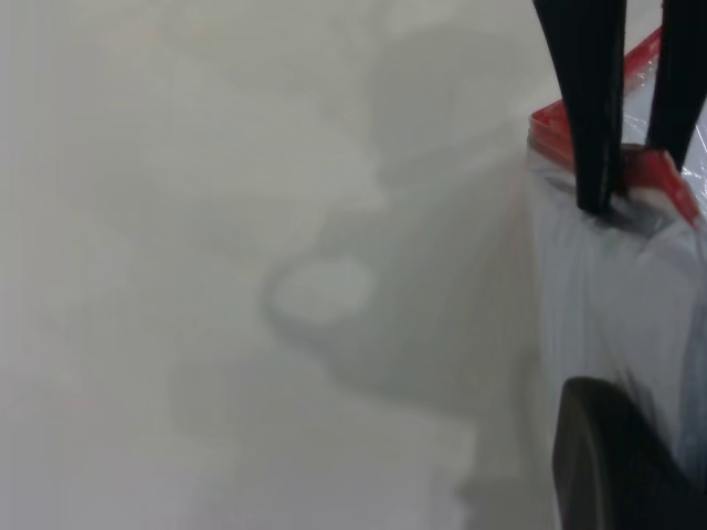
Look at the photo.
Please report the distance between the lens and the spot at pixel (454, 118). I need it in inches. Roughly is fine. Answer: Maybe 12 in.
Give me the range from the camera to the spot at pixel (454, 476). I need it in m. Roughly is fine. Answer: The camera is 0.24 m from the spot at pixel (454, 476).
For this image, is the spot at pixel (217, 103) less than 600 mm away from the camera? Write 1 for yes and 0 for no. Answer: 1
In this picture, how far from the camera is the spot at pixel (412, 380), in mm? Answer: 255 mm or so.
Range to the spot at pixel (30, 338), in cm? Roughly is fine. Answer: I'd say 28 cm.
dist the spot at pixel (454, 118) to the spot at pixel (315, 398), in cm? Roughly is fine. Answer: Looks like 14 cm.
